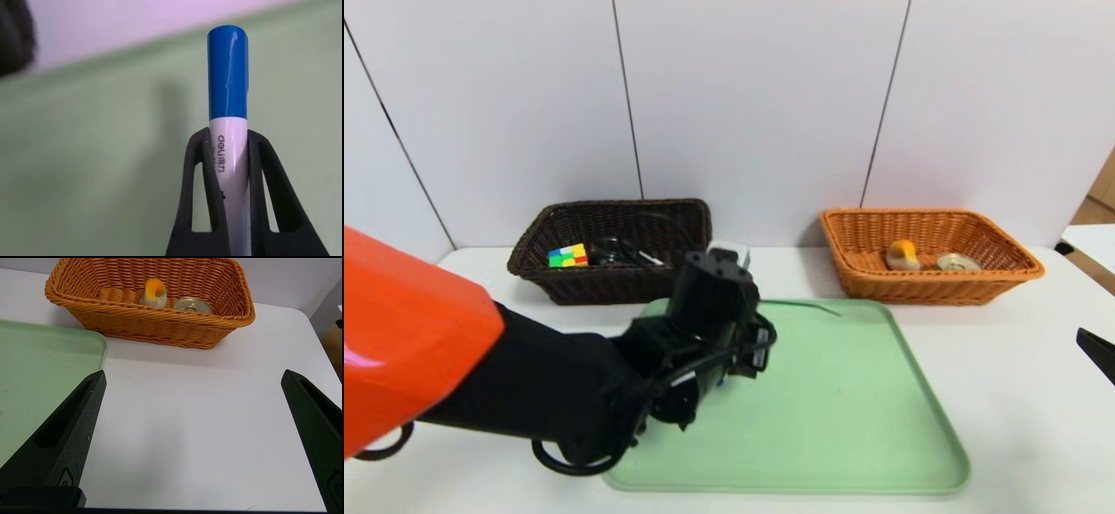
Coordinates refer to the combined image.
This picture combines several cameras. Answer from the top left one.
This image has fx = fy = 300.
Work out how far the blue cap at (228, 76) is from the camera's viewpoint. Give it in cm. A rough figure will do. 12 cm
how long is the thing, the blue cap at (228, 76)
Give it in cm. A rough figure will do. 4 cm
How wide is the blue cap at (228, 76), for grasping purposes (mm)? 16 mm
